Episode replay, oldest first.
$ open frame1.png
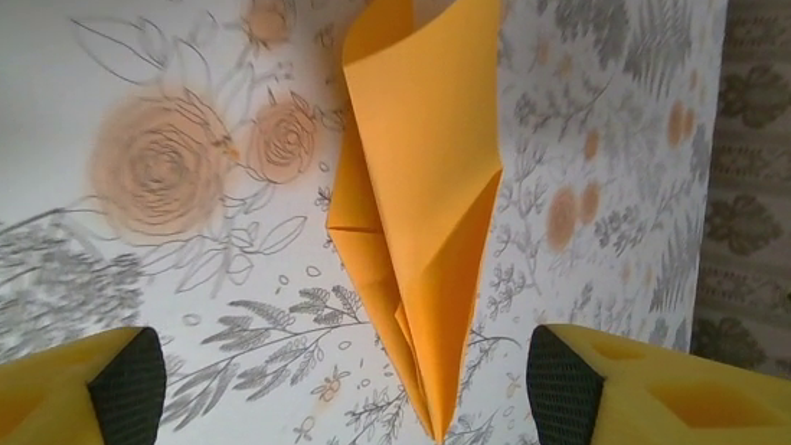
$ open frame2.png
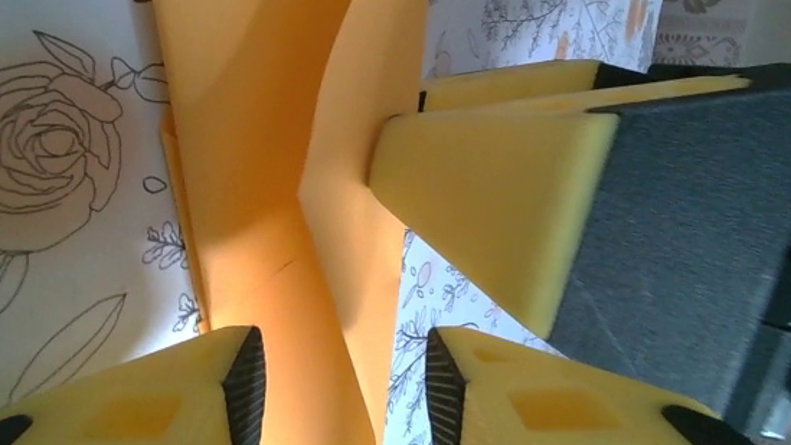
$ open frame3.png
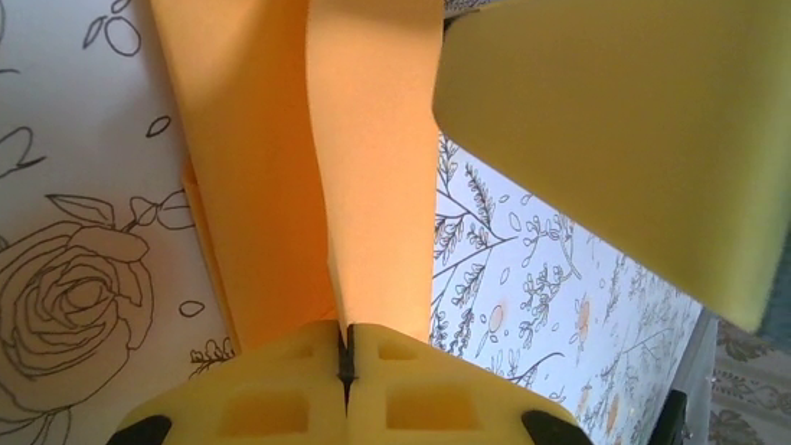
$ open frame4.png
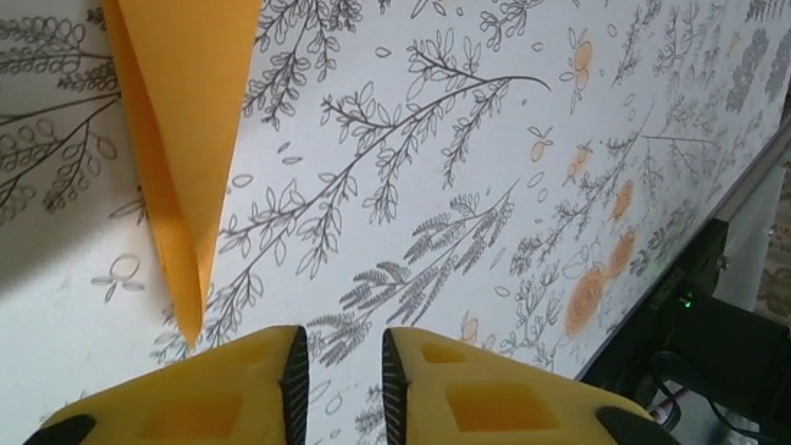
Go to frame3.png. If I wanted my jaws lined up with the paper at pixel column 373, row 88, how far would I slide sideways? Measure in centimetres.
Right: 0.5cm

